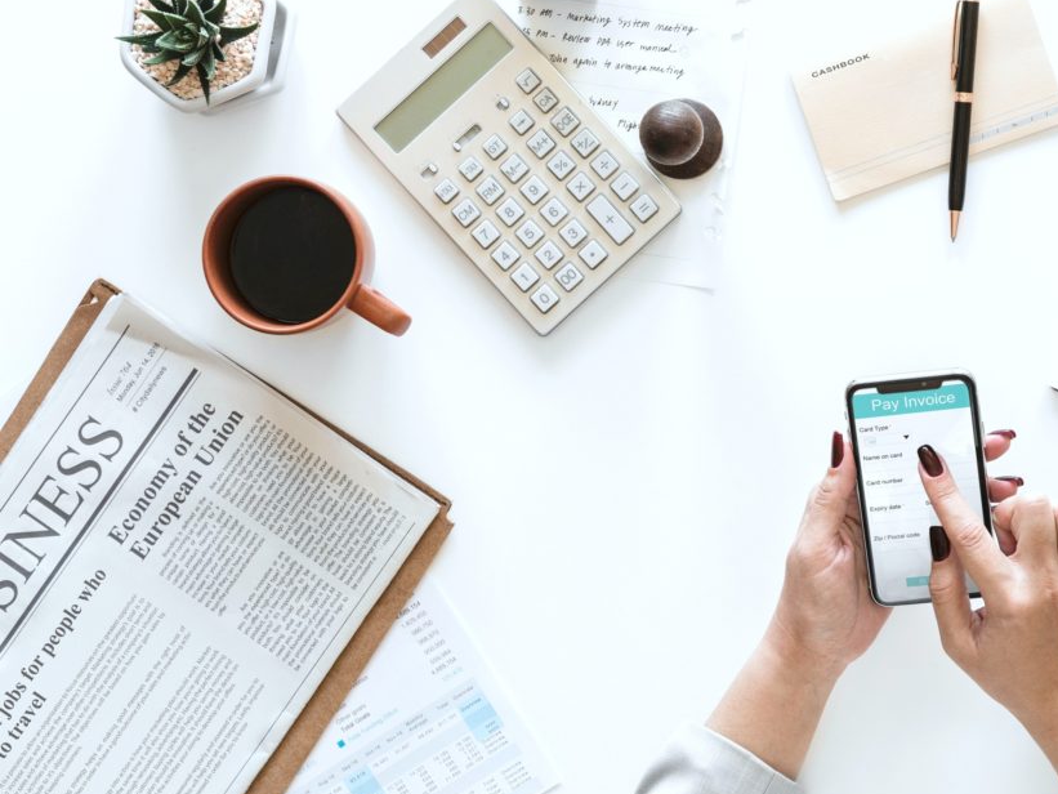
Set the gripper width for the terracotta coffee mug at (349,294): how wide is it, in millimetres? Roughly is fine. ~88 mm
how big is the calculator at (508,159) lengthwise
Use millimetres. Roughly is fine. ~180 mm
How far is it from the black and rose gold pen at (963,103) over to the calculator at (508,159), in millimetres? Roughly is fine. ~266 mm
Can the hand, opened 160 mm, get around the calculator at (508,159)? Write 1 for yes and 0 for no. 1
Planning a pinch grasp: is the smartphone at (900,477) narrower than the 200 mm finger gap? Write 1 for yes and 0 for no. 1
